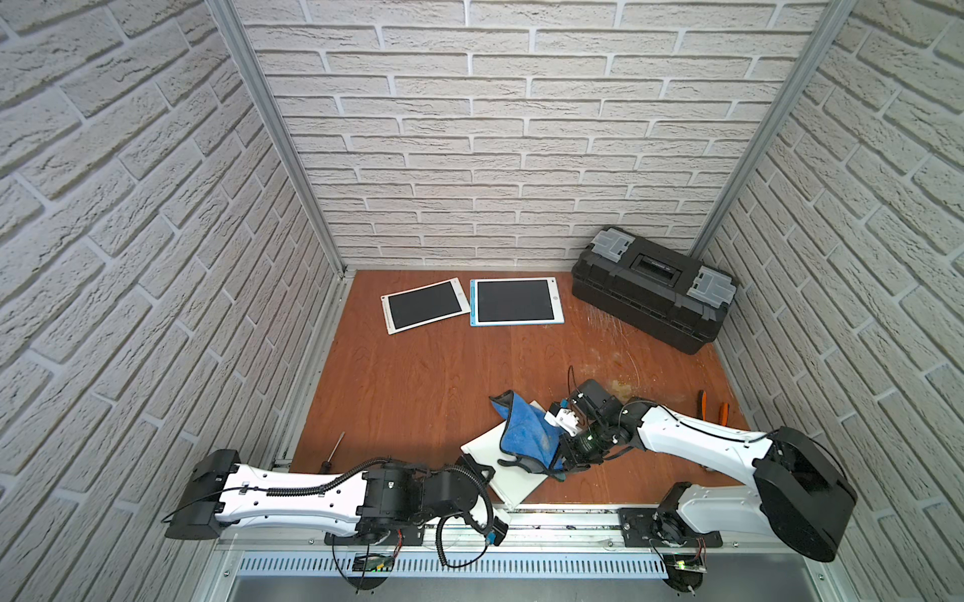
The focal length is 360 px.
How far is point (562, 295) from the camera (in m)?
1.161
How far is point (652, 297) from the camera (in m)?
0.953
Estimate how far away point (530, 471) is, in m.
0.759
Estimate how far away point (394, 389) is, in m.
0.957
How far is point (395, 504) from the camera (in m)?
0.537
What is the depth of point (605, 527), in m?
0.769
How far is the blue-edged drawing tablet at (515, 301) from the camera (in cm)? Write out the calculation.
Opposite edges: (469, 302), (561, 300)
Real size: about 29.1 cm
Size in the image = sqrt((561 - 469)^2 + (302 - 300)^2) = 92 px
Distance from the camera = focal length * real size / size in the image = 360 * 29.1 / 92 = 113.9 cm
